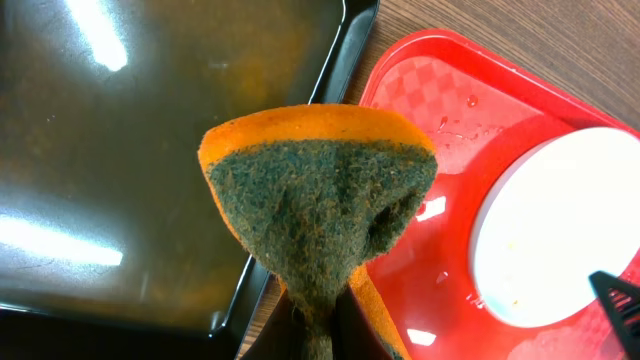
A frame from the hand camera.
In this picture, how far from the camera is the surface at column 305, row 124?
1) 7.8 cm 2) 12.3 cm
1

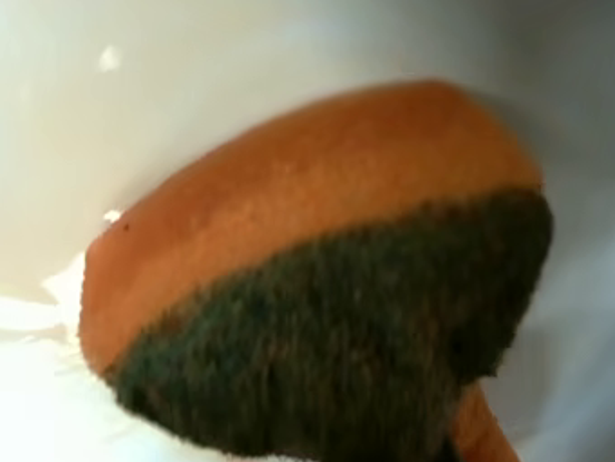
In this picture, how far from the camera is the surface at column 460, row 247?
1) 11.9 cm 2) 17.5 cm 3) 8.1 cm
3

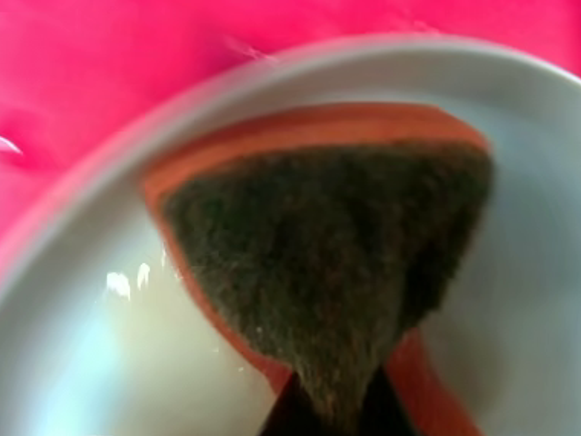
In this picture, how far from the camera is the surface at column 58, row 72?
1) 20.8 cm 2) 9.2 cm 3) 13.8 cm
2

